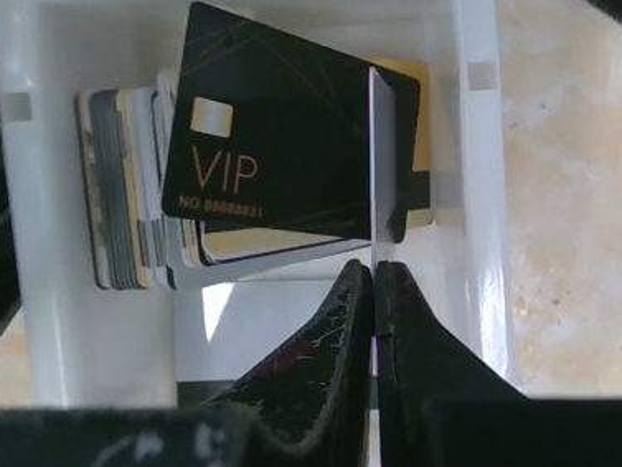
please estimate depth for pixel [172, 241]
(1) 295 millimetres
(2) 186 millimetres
2
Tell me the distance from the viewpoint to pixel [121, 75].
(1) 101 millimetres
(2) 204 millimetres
2
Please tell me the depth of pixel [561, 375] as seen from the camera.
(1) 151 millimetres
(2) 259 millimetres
2
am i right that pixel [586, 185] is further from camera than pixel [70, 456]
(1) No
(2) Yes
2
